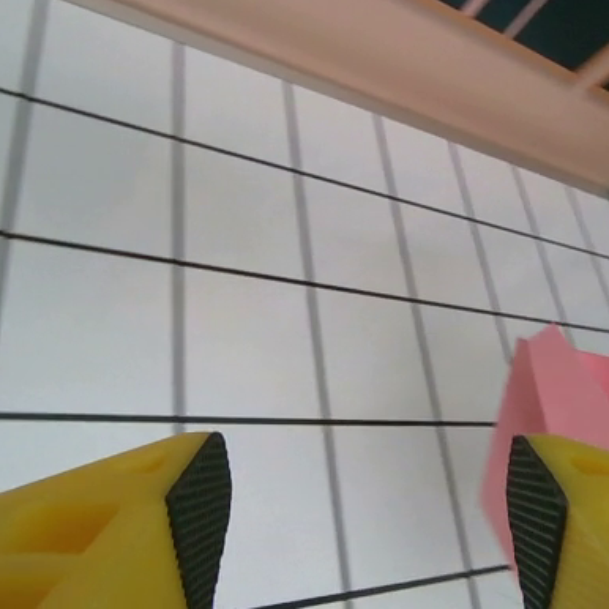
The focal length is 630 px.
What distance separates the pink paper at [564, 381] from the camera? Report lengths in cm. 28.3
The pink paper at [564, 381], left of the hand or right of it? right
